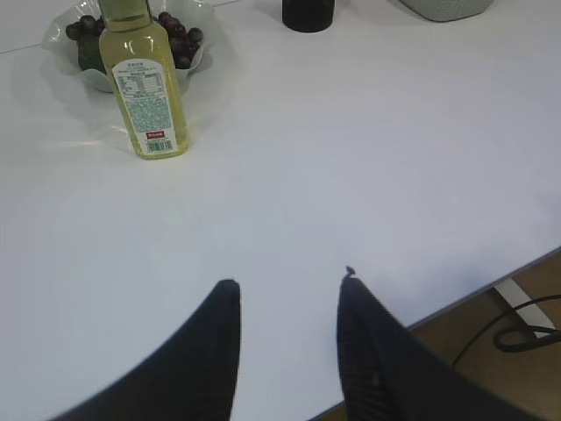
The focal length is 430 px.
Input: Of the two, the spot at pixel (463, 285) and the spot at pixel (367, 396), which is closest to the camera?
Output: The spot at pixel (367, 396), by the look of it.
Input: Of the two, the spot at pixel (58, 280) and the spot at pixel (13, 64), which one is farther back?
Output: It's the spot at pixel (13, 64).
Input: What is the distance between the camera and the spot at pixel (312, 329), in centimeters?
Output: 35.9 centimeters from the camera.
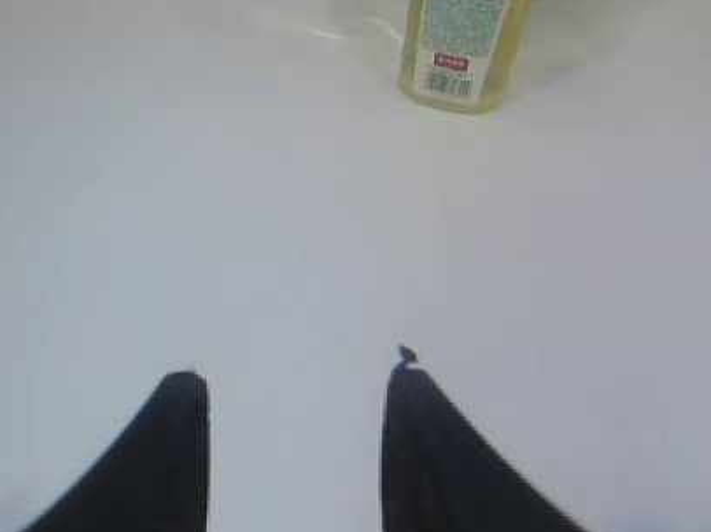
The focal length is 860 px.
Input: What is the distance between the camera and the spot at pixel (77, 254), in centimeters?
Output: 41.9 centimeters from the camera.
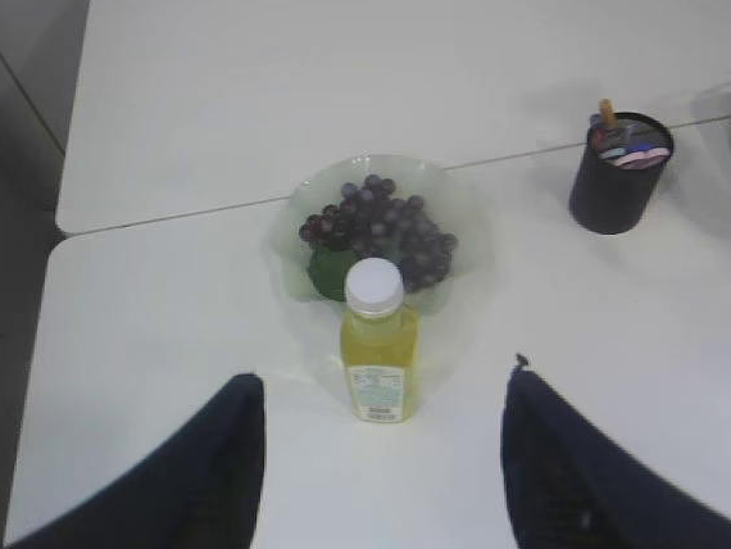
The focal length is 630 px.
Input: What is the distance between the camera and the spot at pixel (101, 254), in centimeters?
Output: 72.5 centimeters from the camera.
